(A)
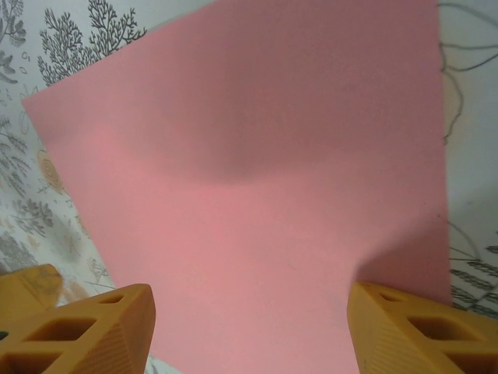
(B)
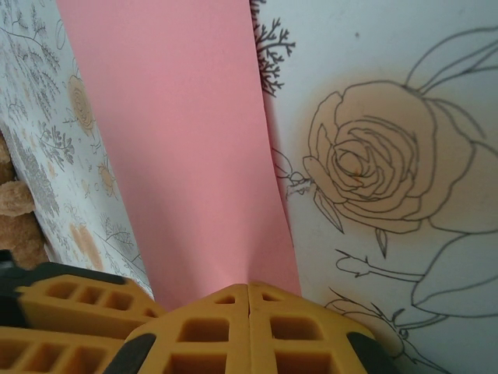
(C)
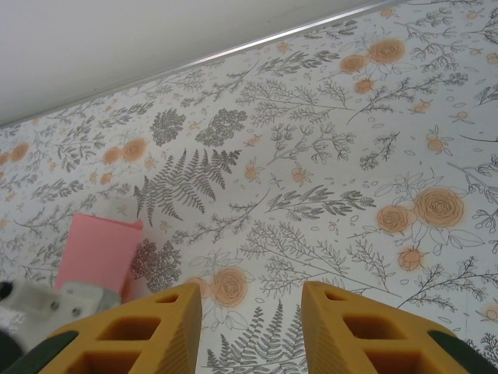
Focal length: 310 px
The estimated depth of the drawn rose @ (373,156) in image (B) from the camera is 0.052 m.
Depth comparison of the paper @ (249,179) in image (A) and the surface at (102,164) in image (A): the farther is the surface at (102,164) in image (A).
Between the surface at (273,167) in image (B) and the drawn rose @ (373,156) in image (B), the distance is 0.023 m.
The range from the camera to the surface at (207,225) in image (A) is 0.121 m.
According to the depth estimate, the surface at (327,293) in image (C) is 0.082 m from the camera.
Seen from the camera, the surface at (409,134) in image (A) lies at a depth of 0.067 m.
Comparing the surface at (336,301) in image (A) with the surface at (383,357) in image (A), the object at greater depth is the surface at (336,301) in image (A).
